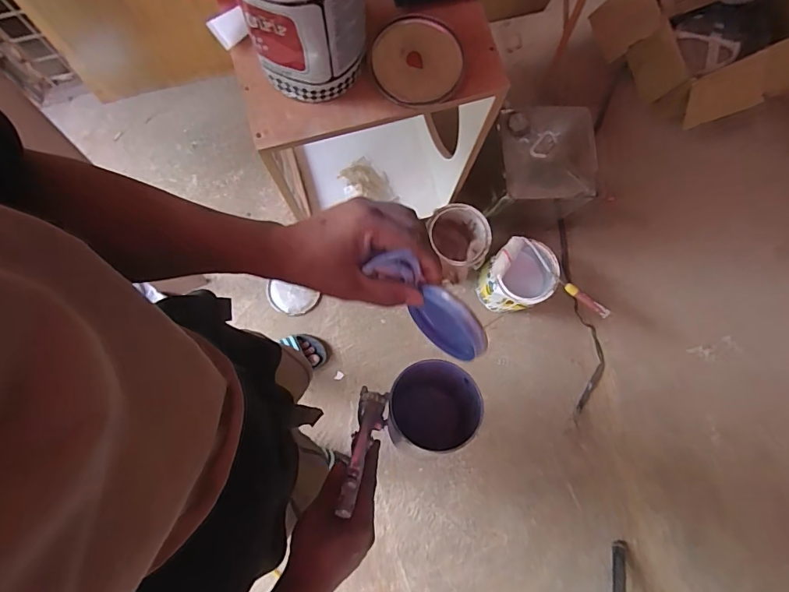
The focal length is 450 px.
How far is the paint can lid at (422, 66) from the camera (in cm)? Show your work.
Opposite edges: (370, 60), (463, 60)
Real size ~ 14.7 cm
Size in the image = 463 - 370 = 93 px
Distance = focal length * real size / size in the image = 450 * 14.7 / 93 = 71.1 cm
